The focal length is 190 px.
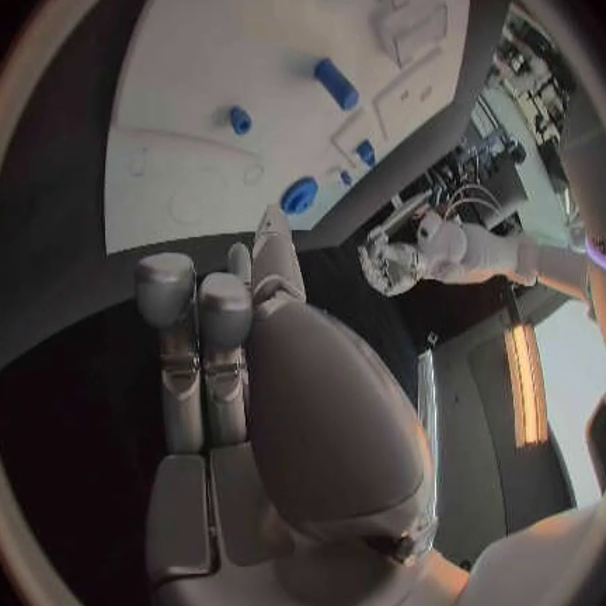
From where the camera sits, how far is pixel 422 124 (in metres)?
0.252

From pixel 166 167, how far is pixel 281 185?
0.485 feet

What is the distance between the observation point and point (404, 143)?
0.300 m

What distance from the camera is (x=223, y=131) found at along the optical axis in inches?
4.74

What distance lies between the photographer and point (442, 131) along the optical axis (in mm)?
313

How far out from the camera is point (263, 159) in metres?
0.173

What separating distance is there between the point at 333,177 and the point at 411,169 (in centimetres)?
35.9

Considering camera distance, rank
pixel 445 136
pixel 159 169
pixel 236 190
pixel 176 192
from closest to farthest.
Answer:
pixel 159 169, pixel 176 192, pixel 236 190, pixel 445 136

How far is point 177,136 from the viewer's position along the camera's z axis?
0.322ft

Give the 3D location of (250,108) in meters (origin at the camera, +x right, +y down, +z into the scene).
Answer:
(-0.041, -0.122, 0.117)

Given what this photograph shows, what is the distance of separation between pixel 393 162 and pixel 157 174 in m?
0.435

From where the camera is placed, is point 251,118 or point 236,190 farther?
point 236,190

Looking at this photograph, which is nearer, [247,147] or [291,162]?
[247,147]

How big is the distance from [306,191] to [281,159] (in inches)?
2.95

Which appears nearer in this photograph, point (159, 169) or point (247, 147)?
point (159, 169)

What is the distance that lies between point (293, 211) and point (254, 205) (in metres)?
0.065

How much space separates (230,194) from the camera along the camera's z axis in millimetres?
189

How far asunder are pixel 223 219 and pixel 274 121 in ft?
0.383

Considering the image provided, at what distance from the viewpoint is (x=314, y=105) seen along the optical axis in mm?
146

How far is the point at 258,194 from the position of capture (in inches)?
8.68

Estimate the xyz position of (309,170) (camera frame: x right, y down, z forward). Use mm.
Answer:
(8, -146, 238)

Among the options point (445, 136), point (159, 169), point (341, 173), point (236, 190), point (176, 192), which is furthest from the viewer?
point (445, 136)

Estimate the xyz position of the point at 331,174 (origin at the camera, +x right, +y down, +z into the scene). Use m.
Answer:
(0.045, -0.165, 0.277)
